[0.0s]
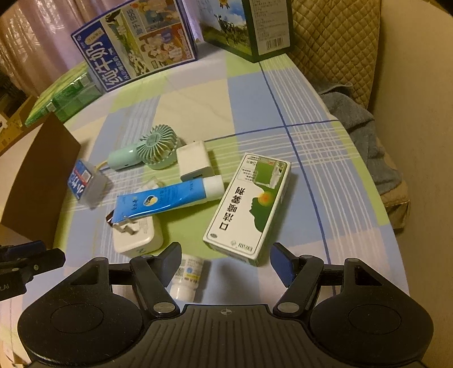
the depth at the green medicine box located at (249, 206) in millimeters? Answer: Seen from the camera, the green medicine box located at (249, 206) lies at a depth of 213 millimetres.
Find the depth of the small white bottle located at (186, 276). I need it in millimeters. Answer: The small white bottle located at (186, 276) is at a depth of 194 millimetres.
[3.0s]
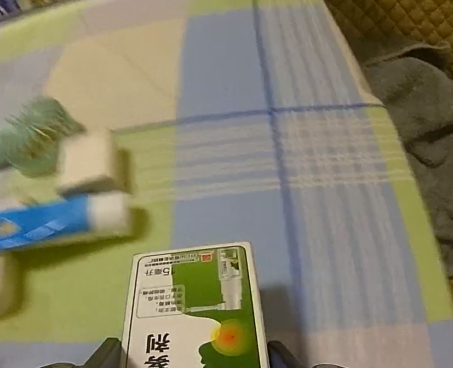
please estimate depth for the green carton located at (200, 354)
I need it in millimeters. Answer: The camera is separated from the green carton located at (200, 354) by 121 millimetres.
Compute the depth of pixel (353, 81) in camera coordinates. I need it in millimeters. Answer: Pixel (353, 81) appears at a camera distance of 334 millimetres.
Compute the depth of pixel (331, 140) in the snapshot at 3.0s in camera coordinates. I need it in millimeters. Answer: Pixel (331, 140) in the snapshot at 3.0s sits 294 millimetres from the camera.
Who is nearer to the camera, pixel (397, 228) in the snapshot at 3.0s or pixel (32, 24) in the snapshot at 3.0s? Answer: Out of pixel (397, 228) in the snapshot at 3.0s and pixel (32, 24) in the snapshot at 3.0s, closest to the camera is pixel (397, 228) in the snapshot at 3.0s.
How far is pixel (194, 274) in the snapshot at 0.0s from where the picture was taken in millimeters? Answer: From the lens, pixel (194, 274) in the snapshot at 0.0s is about 198 millimetres away.
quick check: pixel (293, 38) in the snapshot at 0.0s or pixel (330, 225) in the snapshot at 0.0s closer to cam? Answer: Comparing pixel (293, 38) in the snapshot at 0.0s with pixel (330, 225) in the snapshot at 0.0s, the nearer to the camera is pixel (330, 225) in the snapshot at 0.0s.
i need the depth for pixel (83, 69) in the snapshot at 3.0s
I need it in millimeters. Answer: The range from the camera to pixel (83, 69) in the snapshot at 3.0s is 402 millimetres.
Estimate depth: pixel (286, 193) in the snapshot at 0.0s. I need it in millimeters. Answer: The range from the camera to pixel (286, 193) in the snapshot at 0.0s is 246 millimetres.
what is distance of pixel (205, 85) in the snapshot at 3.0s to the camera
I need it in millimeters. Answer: The estimated depth of pixel (205, 85) in the snapshot at 3.0s from the camera is 352 millimetres.
